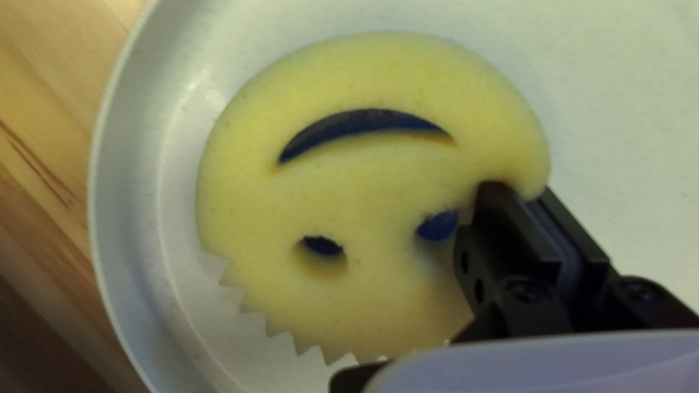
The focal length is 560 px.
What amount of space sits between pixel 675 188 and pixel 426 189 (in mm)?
98

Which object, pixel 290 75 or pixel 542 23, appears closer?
pixel 290 75

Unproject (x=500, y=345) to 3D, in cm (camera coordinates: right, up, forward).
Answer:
(2.1, -2.1, 8.0)

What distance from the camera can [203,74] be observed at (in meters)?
0.18

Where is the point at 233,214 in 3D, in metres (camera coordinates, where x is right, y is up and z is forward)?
(-0.034, -0.005, 0.160)

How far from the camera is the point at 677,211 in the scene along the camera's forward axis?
0.669 ft

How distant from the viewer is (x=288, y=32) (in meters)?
0.18

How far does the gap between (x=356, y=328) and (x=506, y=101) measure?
0.08 m

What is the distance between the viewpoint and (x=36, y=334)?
0.712 feet

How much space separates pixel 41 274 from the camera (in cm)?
20.9

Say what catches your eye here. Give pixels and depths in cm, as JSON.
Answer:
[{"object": "sponge", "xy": [352, 185], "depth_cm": 15.6}, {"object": "white plate", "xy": [137, 247], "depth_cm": 19.4}]

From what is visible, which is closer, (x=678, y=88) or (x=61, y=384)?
(x=678, y=88)

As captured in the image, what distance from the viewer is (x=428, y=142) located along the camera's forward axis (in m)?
0.15

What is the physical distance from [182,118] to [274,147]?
53mm

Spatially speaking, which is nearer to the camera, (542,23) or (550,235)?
(550,235)

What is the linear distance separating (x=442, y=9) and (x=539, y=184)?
0.07 meters

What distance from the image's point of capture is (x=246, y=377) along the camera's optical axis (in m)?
0.22

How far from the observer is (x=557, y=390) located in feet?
0.24
